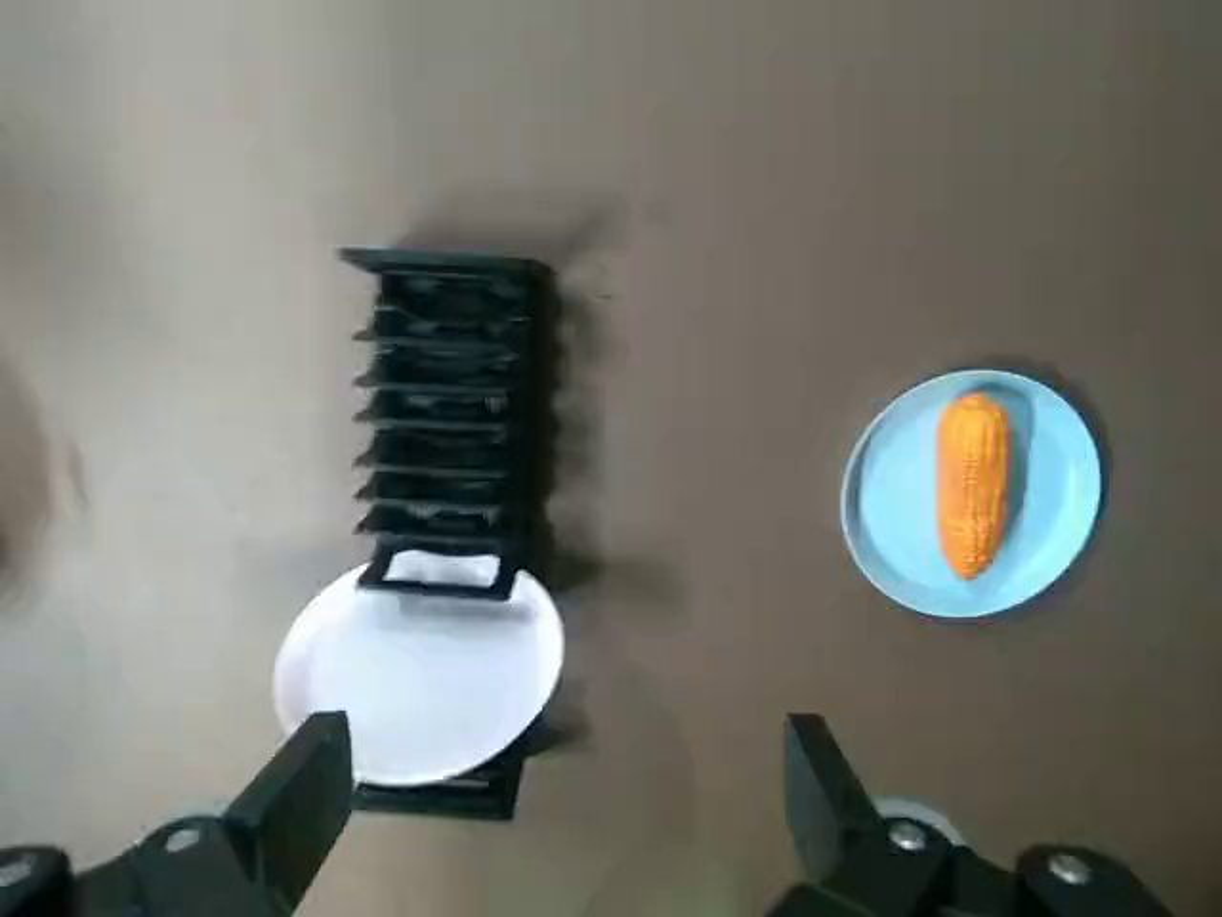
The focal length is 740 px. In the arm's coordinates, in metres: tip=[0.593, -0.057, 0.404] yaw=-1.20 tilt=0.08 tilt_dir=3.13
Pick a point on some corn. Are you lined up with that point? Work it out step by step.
Corn: pixel (974, 428)
Spot straight below the gripper: (620, 431)
Error right in the picture ≈ 0.241 m
Error up in the picture ≈ 0.007 m
Picture right, in the arm's axes = (cos(yaw), sin(yaw)) = (cos(-1.20), sin(-1.20)) = (0.362, -0.932)
Picture up, in the arm's axes = (-sin(yaw), cos(yaw)) = (0.932, 0.362)
Move = error right × picture right + error up × picture up = 0.241 × (0.362, -0.932) + 0.007 × (0.932, 0.362) = (0.094, -0.222) m
Goal = tip + move = (0.593, -0.057) + (0.094, -0.222) = (0.687, -0.279) m
Distance to move = √(0.094² + (-0.222)²) = 0.241 m
Lined up (within 0.02 m)? 0.241 ≥ 0.02, so no
